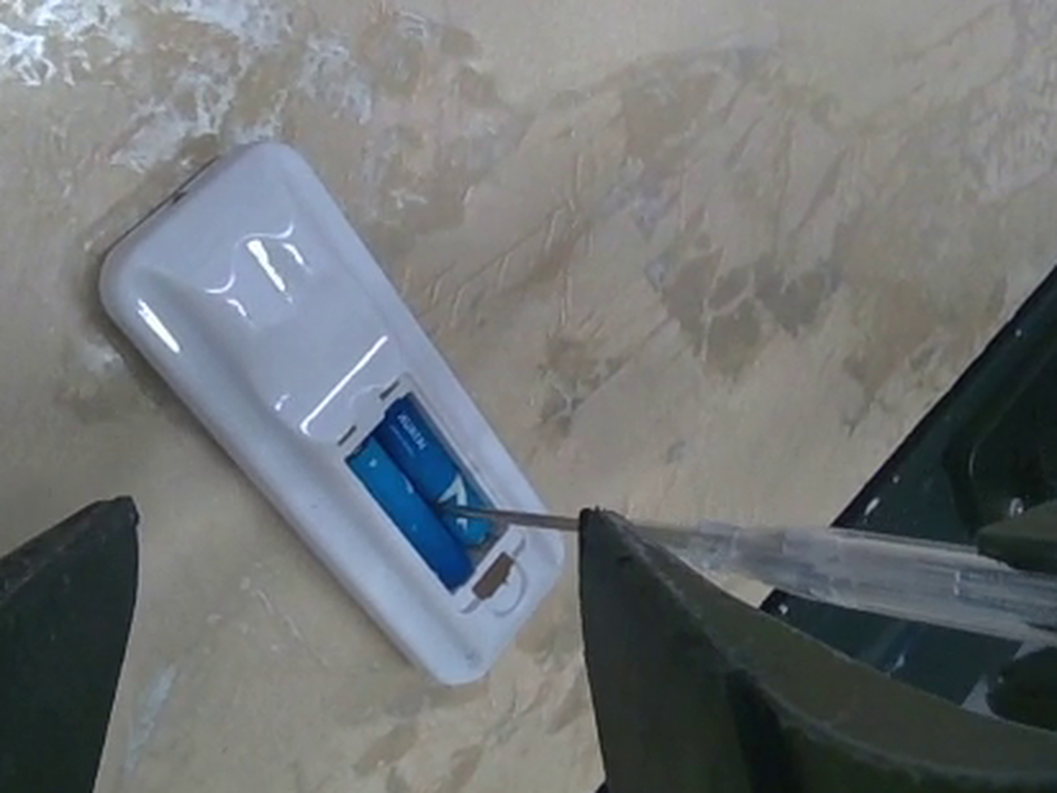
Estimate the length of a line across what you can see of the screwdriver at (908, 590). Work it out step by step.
Physical span ≈ 1.1 cm
Edge pixels: (903, 618), (917, 542)
Span in pixels = √((917 - 903)² + (618 - 542)²) = 77 px
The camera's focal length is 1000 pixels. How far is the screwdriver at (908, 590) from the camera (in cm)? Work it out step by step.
Distance = focal length × physical span / span in pixels = 1000 × 1.1 / 77 = 14.3 cm
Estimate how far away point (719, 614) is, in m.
0.10
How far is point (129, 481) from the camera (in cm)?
20.0
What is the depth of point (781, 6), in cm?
30.0
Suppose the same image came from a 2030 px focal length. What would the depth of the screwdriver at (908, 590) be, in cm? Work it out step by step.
Distance = focal length × physical span / span in pixels = 2030 × 1.1 / 77 = 29.0 cm
